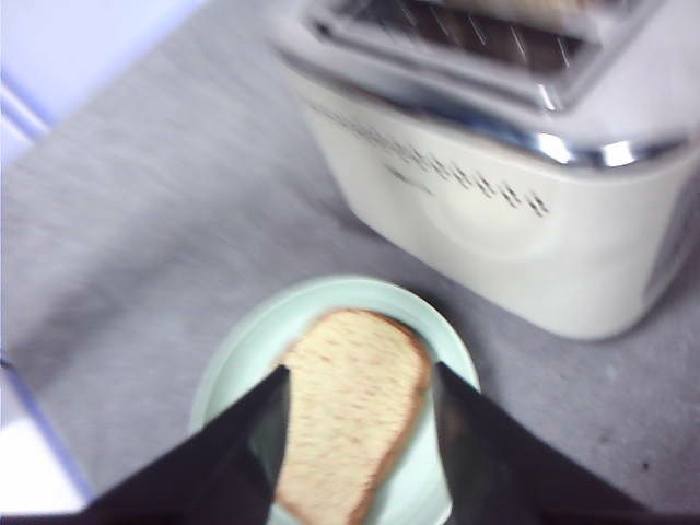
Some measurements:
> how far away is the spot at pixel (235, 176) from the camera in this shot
0.528 metres
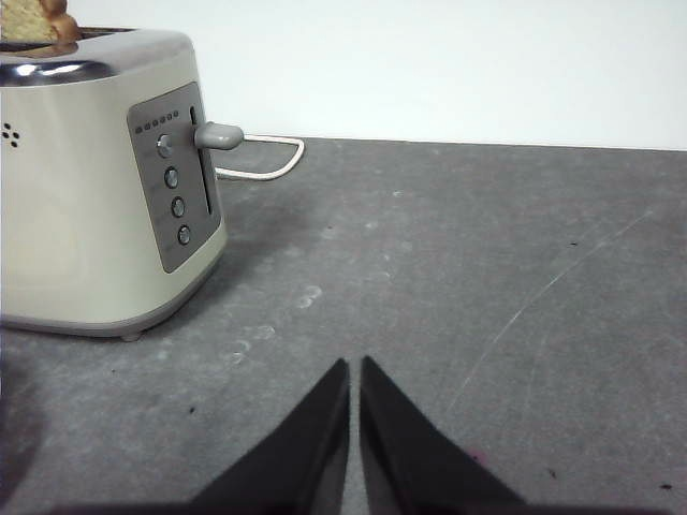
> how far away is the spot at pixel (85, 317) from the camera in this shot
0.308 metres
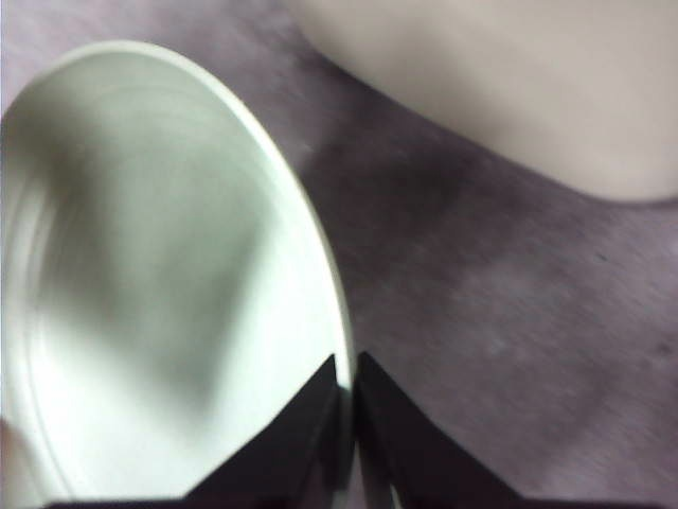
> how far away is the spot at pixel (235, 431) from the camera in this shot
0.158 metres
